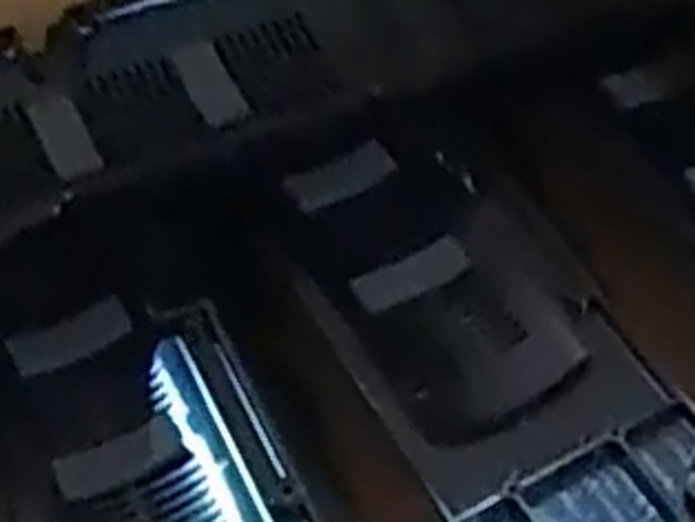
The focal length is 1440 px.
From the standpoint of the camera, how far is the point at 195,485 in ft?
1.969

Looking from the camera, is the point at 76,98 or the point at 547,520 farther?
the point at 76,98

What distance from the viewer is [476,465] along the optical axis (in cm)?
59.6

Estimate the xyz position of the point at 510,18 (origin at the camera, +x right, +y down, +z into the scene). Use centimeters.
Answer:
(8.1, -12.0, 71.8)

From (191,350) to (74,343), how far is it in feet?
0.171

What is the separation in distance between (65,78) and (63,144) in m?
0.041

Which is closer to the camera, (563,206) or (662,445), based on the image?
(662,445)

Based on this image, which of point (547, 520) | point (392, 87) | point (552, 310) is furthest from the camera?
point (392, 87)

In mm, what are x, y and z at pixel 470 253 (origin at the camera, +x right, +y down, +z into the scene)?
(56, -4, 659)

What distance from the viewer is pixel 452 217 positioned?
2.201ft

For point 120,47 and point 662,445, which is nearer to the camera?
point 662,445

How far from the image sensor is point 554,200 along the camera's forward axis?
67.2 centimetres

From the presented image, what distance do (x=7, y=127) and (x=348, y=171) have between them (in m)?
0.155

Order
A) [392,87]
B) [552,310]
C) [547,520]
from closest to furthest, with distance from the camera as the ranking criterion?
[547,520]
[552,310]
[392,87]

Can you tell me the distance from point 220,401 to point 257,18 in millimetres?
193

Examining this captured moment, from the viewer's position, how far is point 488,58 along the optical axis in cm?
71.1

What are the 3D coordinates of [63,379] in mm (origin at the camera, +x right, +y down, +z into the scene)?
(-124, 52, 636)

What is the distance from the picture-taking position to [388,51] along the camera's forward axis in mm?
703

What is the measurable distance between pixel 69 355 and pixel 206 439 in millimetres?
76

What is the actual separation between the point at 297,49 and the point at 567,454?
236 mm

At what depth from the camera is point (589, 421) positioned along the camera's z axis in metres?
0.599

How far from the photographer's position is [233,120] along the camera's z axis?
661 mm

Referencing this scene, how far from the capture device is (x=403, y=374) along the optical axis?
0.625 m
